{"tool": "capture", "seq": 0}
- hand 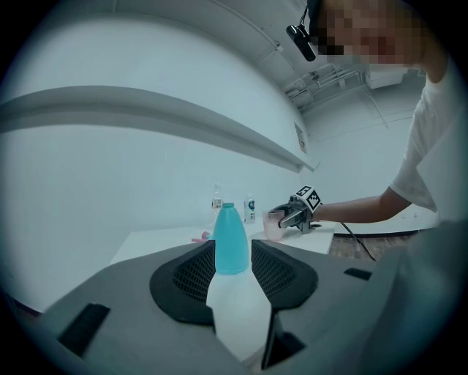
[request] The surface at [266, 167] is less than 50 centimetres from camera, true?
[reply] no
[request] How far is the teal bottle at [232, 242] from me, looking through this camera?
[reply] Maybe 19.3 centimetres.
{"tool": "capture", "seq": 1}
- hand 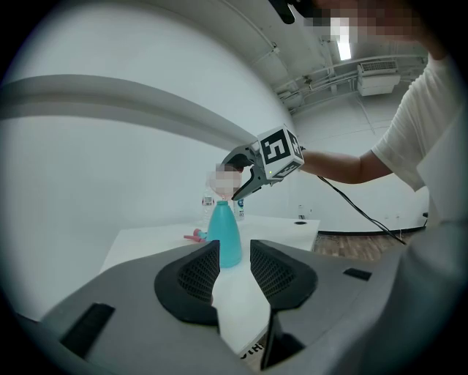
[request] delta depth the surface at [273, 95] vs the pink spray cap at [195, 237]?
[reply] The gap is 137.2 centimetres.
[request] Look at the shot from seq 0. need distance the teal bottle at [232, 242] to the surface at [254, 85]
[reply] Around 157.7 centimetres, point to point.
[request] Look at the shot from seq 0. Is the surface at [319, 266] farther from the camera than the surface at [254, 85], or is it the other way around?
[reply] The surface at [254, 85], it's more distant.
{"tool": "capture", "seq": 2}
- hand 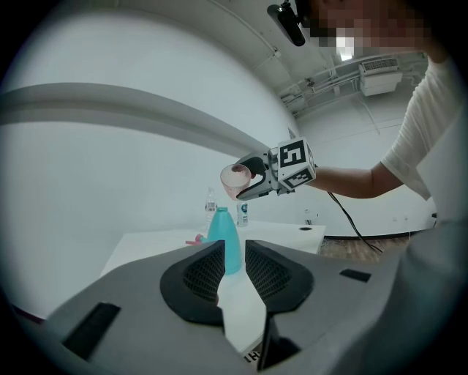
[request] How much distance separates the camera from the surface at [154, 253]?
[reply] Approximately 25.2 centimetres.
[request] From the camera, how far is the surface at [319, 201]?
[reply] I'd say 199.1 centimetres.
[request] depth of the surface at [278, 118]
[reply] Roughly 150.9 centimetres from the viewpoint.
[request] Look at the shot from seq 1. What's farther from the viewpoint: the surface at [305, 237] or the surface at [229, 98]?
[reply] Looks like the surface at [229, 98].
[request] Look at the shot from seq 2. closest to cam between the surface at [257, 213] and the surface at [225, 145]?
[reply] The surface at [225, 145] is the nearer one.
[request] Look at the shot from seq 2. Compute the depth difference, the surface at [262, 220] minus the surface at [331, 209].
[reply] About -65.5 centimetres.
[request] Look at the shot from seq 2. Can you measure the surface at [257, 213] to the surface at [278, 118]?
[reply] Somewhere around 148.7 centimetres.
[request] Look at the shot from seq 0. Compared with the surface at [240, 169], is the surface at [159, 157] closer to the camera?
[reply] yes
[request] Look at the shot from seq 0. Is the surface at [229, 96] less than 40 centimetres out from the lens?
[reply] no
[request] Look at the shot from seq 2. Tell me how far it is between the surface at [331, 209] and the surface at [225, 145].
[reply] Roughly 236.5 centimetres.
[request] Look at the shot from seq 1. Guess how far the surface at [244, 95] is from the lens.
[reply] Estimated at 95.1 centimetres.
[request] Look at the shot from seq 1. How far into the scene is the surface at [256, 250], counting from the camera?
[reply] Approximately 9.9 centimetres.
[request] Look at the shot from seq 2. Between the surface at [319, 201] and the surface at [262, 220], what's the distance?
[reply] About 172.4 centimetres apart.
